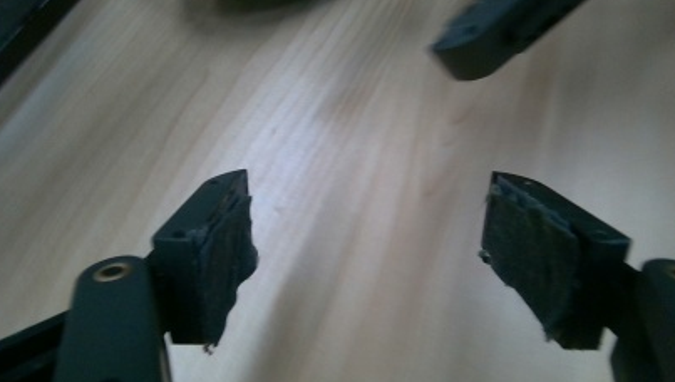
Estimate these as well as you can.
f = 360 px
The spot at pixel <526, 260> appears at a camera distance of 0.084 meters.
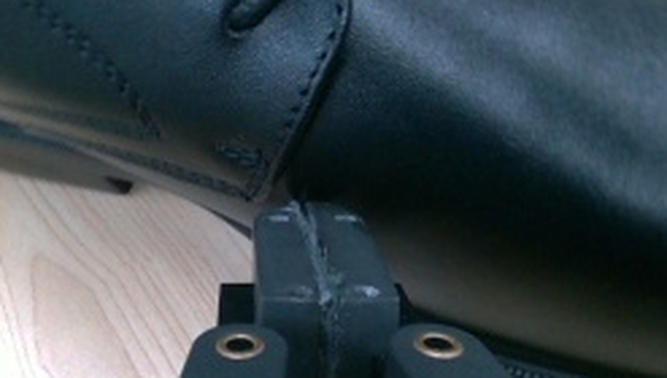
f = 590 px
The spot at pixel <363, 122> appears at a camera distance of 0.096 meters.
